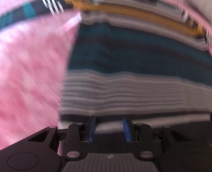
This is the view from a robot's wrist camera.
In this image, the depth of the grey pillow at 202,4 is roughly 466 millimetres.
The distance between the lens and the striped sweater at 139,69 is 227 millimetres.
The distance from the camera to the fluffy pink blanket at 18,82 is 181 millimetres.
